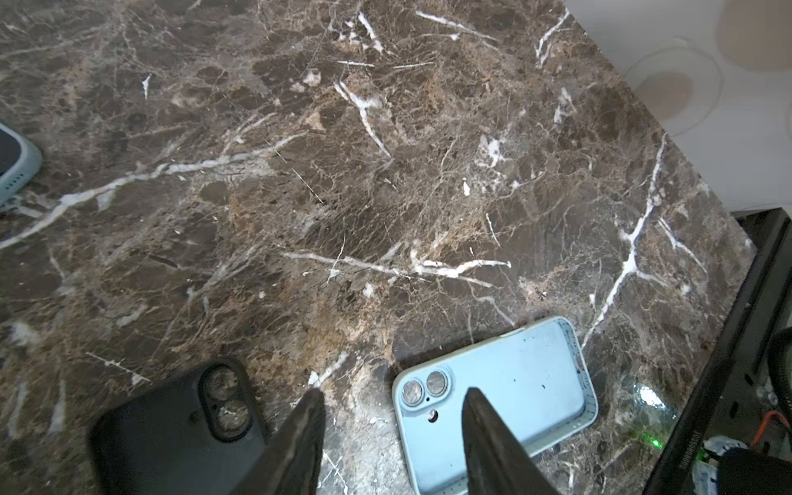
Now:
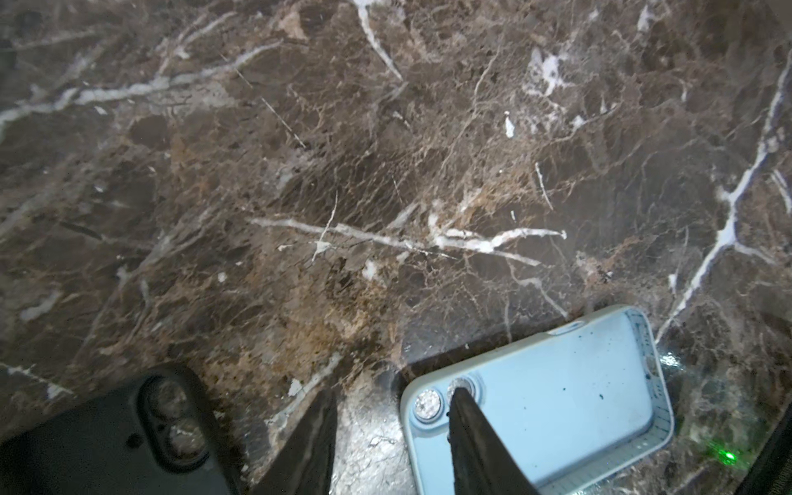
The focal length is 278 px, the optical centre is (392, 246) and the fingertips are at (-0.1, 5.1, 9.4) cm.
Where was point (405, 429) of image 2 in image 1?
[395, 411]
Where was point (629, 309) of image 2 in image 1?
[559, 319]
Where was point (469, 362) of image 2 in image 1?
[440, 358]
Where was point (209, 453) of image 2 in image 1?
[250, 427]
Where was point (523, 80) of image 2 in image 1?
[475, 156]
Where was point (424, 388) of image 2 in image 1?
[408, 378]
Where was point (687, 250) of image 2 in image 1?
[601, 276]
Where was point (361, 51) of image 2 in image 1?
[361, 138]
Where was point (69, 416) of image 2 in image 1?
[150, 396]
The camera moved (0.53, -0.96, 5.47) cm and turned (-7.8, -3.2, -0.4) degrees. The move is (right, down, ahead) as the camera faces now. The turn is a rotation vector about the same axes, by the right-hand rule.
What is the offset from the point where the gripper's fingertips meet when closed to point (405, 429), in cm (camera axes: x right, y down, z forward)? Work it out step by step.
Same point in image 1: (395, 411)
Lens distortion: small
Corrected for the turn = (395, 411) rotated by (7.8, 3.2, 0.4) degrees = (409, 364)
Parallax in y = 364 - 429 = -65 px
Pixels from centre = 364 - 246 = 118 px
Depth = (focal length * move down - pixels from centre * move ahead) / parallax = (278 * (-0.96) - 118 * 5.47) / (-65) = (-266.88 - 645.46) / (-65) = -912.34 / (-65) = 14.0 cm
Right of the camera ≈ 0.6 cm
Down from the camera ≈ 8.6 cm
From the fingertips = (right, down, depth) - fingertips = (0.6, 8.6, 14.0) - (-0.1, 5.1, 9.4) = (0.7, 3.5, 4.6) cm
Between the fingers? no
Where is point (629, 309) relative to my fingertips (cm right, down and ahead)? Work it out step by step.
Same point in image 1: (559, 319)
Lens distortion: small
Corrected for the turn = (559, 319) rotated by (7.8, 3.2, 0.4) degrees = (576, 283)
Parallax in x = 576 - 629 = -53 px
Pixels from centre = 576 - 392 = 184 px
Depth = (focal length * move right - pixels from centre * move ahead) / parallax = (278 * 0.53 - 184 * 5.47) / (-53) = (147.34 - 1006.48) / (-53) = -859.14 / (-53) = 16.2 cm
Right of the camera ≈ 13.8 cm
Down from the camera ≈ 3.4 cm
From the fingertips = (right, down, depth) - fingertips = (13.8, 3.4, 16.2) - (-0.1, 5.1, 9.4) = (13.9, -1.7, 6.8) cm
Between the fingers? no
